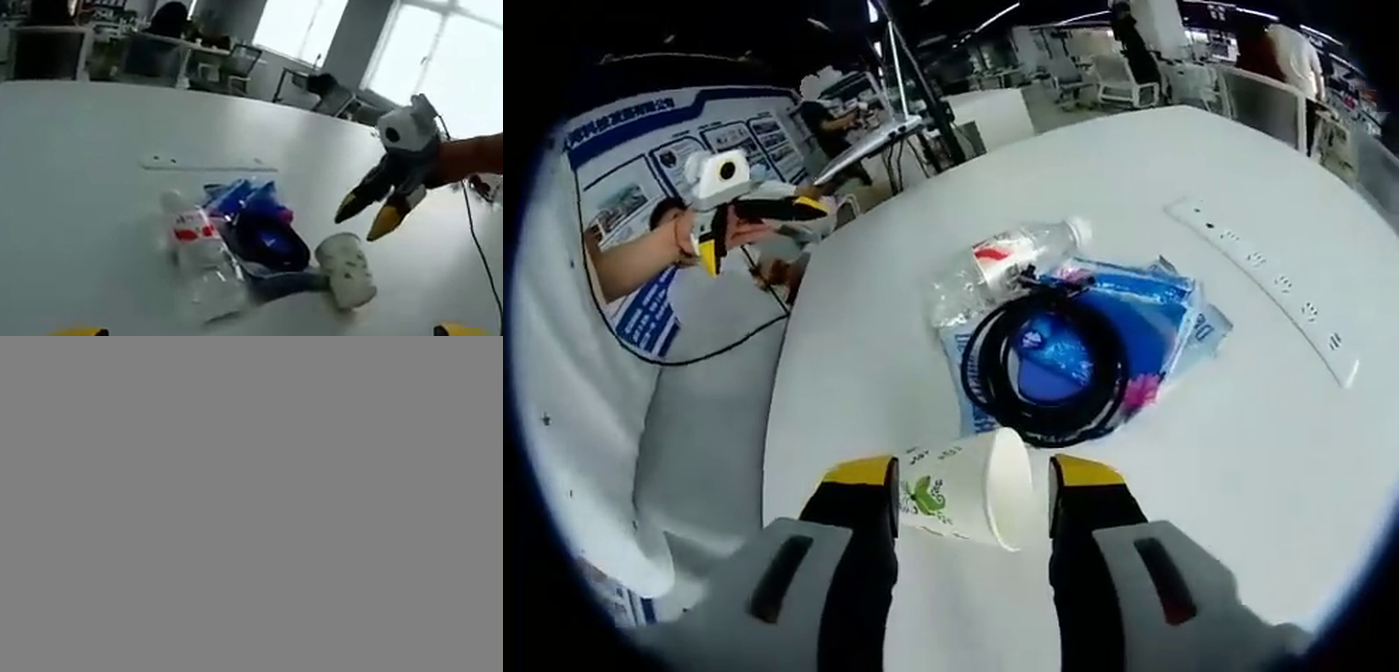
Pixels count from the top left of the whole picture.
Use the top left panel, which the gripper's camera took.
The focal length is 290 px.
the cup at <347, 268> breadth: 5.7 cm
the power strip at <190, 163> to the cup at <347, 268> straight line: 35.0 cm
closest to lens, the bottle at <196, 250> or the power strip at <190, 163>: the bottle
